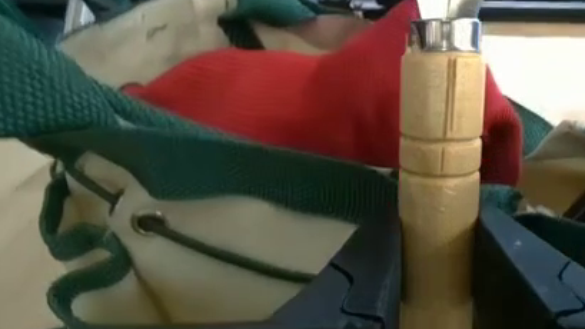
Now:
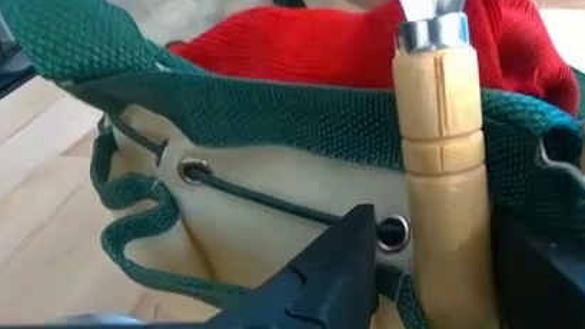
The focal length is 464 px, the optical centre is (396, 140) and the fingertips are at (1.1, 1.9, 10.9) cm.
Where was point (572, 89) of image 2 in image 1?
[515, 128]
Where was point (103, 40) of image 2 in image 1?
[56, 97]
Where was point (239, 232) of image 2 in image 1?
[192, 282]
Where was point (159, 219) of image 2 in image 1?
[109, 271]
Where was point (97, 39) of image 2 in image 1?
[50, 96]
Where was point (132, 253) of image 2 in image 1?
[79, 308]
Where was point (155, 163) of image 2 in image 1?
[108, 212]
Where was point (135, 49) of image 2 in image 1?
[92, 104]
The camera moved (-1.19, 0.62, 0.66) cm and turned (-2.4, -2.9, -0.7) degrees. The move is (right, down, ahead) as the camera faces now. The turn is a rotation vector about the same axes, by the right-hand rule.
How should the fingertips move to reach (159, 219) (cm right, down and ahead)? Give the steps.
Match in image 1: (109, 271)
Lens distortion: too large to triangulate
Estimated depth: about 12.6 cm
Right of the camera = (x - centre x) * depth / focal length = (159 - 396) * 12.6 / 464 = -6.4 cm
Down from the camera = (y - centre y) * depth / focal length = (219 - 140) * 12.6 / 464 = 2.1 cm
From the fingertips = (right, down, depth) - fingertips = (-6.4, 2.1, 12.6) - (1.1, 1.9, 10.9) = (-7.5, 0.2, 1.7) cm
Between the fingers? no
